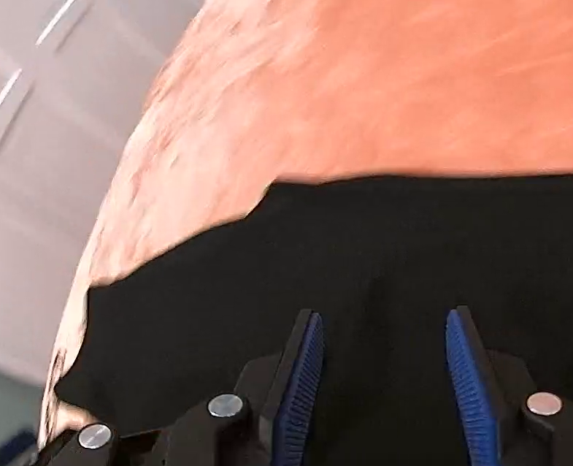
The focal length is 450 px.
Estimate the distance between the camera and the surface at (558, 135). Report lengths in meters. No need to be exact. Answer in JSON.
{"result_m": 0.24}
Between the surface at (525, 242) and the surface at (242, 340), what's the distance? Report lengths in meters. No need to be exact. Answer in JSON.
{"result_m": 0.22}
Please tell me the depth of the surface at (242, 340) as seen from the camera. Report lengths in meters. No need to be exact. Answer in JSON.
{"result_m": 0.34}
